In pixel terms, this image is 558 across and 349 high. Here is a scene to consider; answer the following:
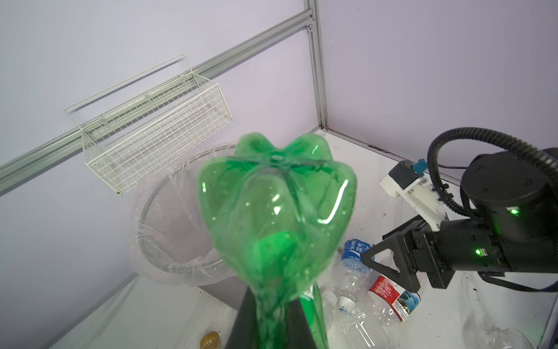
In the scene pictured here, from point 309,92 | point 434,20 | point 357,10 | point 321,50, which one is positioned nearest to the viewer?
point 434,20

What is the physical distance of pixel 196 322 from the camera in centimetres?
50.6

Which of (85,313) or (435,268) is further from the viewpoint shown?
(85,313)

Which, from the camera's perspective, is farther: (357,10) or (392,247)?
(357,10)

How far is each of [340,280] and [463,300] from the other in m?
0.229

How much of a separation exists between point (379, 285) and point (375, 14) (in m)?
0.625

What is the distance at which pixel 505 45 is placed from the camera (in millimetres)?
431

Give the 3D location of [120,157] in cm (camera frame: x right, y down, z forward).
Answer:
(-37.5, -3.7, 48.5)

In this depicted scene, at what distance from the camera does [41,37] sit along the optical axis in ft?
1.156

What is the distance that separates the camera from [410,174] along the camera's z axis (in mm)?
294

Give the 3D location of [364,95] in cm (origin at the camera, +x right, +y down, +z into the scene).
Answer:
(29.4, -25.5, 73.0)

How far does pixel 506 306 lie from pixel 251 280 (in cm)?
57.2

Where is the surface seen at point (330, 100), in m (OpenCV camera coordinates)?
(0.206, -0.281, 0.860)

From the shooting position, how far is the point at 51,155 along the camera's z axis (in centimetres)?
41.2

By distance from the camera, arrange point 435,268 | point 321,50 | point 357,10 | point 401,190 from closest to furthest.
point 435,268 → point 401,190 → point 357,10 → point 321,50

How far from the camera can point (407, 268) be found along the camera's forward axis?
0.269 m

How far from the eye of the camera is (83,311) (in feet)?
1.958

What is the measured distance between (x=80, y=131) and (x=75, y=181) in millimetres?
121

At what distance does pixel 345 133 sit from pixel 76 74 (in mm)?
844

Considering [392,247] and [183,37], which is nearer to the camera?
[392,247]

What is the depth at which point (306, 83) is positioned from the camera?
0.807m

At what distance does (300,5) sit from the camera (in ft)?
2.153

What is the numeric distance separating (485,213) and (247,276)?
0.827 ft
